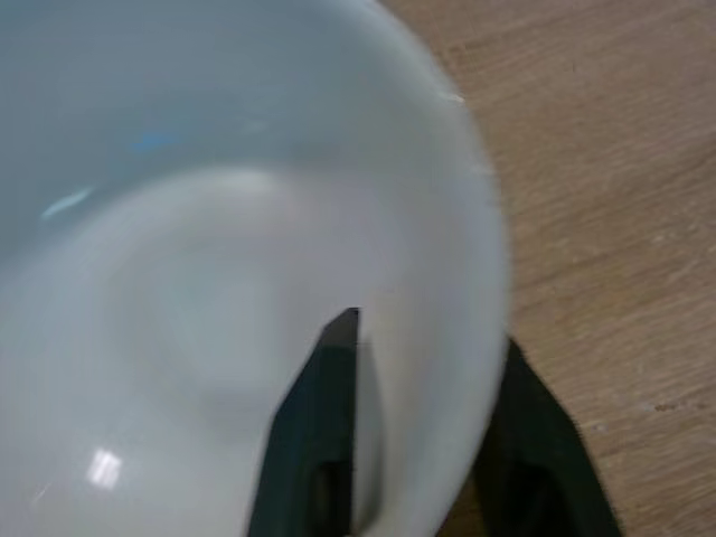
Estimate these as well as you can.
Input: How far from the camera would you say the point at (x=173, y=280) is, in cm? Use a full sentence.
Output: The distance between the lens and the point at (x=173, y=280) is 11.7 cm.
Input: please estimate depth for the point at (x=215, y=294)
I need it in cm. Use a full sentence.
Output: The point at (x=215, y=294) appears at a camera distance of 11.6 cm.
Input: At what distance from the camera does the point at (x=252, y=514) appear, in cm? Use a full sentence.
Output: Looking through the camera, the point at (x=252, y=514) is about 6.1 cm away.
